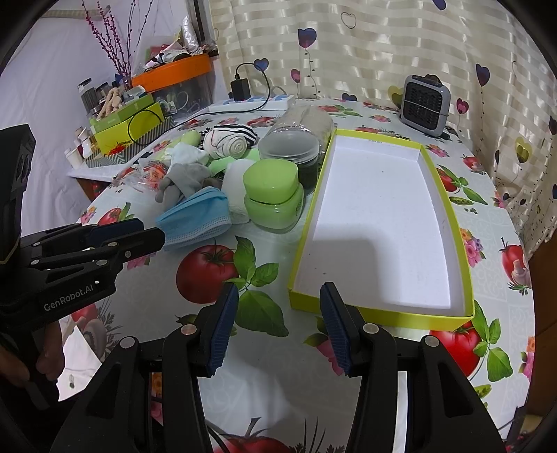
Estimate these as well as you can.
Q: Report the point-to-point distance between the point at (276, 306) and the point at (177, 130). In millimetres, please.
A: 568 mm.
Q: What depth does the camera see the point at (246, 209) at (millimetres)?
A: 223 mm.
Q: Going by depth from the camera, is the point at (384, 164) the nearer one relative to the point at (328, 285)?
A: No.
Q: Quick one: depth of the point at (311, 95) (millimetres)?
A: 562 mm.
